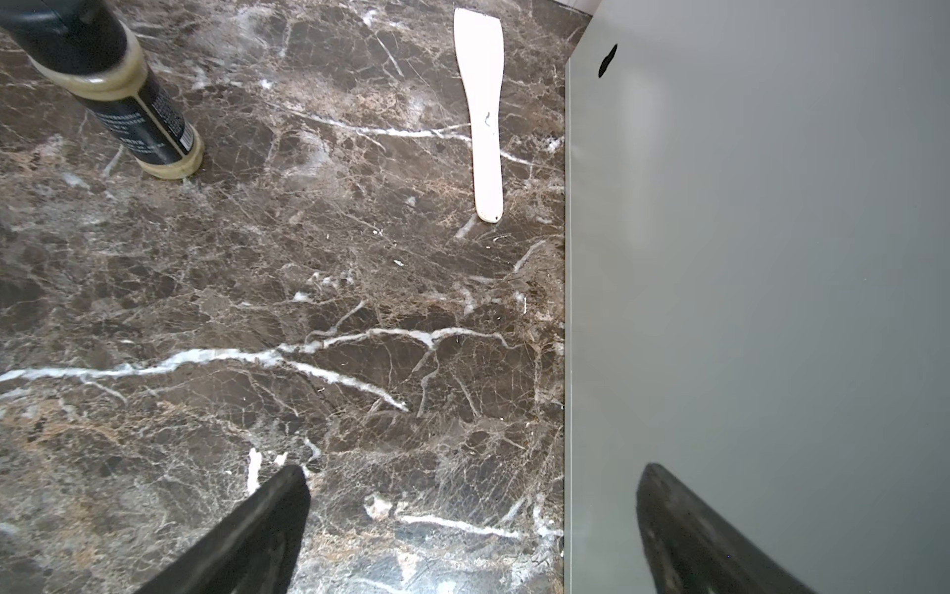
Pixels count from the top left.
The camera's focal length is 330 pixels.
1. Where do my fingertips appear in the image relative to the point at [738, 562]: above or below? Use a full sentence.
In the image, the fingertips are above the point at [738, 562].
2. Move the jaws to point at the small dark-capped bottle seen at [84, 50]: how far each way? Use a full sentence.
Getting the TCP in line with the small dark-capped bottle seen at [84, 50] takes 16.4 cm to the left and 11.3 cm up.
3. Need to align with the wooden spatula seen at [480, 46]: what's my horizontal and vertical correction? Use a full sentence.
For a straight-on approach to the wooden spatula seen at [480, 46], shift the end effector 1.4 cm to the right and 14.7 cm up.
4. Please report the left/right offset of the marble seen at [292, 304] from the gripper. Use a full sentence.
The side-to-side move that centers the gripper on the marble seen at [292, 304] is 11.6 cm to the left.
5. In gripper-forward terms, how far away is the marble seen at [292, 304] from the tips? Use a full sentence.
In the pointing direction, the distance still to close between the jaws and the marble seen at [292, 304] is 13.6 cm.
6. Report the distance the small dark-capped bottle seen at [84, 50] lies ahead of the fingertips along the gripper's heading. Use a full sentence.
Counting only the direction the gripper points, the small dark-capped bottle seen at [84, 50] is ahead of the jaw tips by 11.2 cm.
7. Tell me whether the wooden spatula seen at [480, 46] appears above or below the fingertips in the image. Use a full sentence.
In the image, the wooden spatula seen at [480, 46] is above the fingertips.
